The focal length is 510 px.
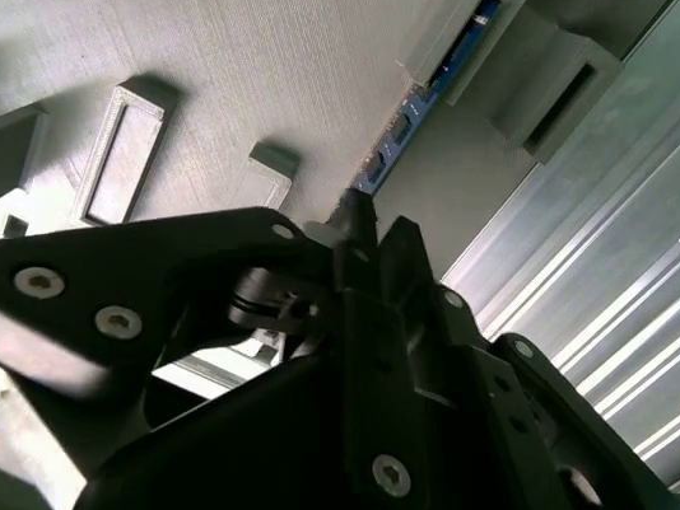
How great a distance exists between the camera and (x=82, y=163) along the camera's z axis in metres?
0.186

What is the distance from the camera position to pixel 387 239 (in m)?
0.151

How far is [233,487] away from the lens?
0.203 ft

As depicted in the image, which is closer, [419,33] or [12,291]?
[12,291]

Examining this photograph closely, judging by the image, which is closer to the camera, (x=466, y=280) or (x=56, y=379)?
(x=56, y=379)

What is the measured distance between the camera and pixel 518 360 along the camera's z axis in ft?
0.387

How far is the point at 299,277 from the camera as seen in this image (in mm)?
110

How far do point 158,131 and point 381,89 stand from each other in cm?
7.6

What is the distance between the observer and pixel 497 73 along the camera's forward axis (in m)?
0.167

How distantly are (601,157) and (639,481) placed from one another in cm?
12.9

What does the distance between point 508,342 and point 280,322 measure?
5.6 centimetres

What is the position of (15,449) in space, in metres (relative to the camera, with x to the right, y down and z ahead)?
(-0.047, 0.029, 0.072)

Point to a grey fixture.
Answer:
(424, 59)

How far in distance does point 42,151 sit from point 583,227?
0.208m

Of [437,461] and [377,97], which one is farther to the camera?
[377,97]

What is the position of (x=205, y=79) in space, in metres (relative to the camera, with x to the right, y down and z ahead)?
(-0.045, -0.059, 0.170)

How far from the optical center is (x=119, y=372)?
6.8 centimetres

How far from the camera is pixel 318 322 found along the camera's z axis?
11.2 centimetres
